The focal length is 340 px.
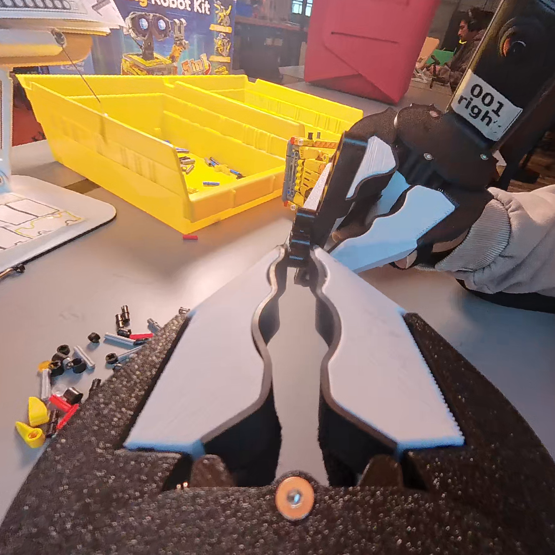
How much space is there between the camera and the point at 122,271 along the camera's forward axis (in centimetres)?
33.2

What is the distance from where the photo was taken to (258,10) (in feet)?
3.053

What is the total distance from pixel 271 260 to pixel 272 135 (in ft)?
1.367

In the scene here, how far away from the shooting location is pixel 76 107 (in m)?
0.391

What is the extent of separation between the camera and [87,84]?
0.497 meters

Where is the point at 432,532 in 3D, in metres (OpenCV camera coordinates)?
(0.023, 0.037, 0.046)

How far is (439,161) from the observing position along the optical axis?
0.647ft

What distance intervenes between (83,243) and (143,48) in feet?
1.321

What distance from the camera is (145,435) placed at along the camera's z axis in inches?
2.62

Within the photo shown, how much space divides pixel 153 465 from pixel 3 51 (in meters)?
0.362

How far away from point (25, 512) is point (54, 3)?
15.12 inches

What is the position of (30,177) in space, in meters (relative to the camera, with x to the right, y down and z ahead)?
(-0.303, -0.123, 0.452)

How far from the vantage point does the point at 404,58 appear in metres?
0.911

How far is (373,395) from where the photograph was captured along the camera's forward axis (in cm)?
7.1
